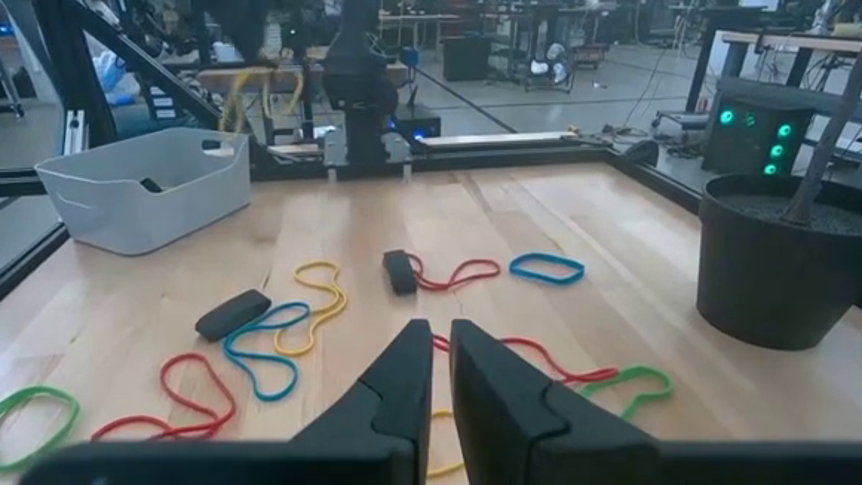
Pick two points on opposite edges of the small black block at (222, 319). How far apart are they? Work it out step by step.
Actual size ≈ 5.6 cm
Endpoints: (200, 333), (264, 295)
Apparent size = √((264 - 200)² + (333 - 295)²) = 74 px
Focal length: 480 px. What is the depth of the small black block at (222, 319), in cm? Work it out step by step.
Distance from the camera = focal length × actual size / apparent size = 480 × 5.6 / 74 = 36.3 cm
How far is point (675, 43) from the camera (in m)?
4.200
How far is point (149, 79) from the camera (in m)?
0.611
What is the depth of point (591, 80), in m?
4.469
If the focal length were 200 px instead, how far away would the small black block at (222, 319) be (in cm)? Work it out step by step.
Distance from the camera = focal length × actual size / apparent size = 200 × 5.6 / 74 = 15.1 cm
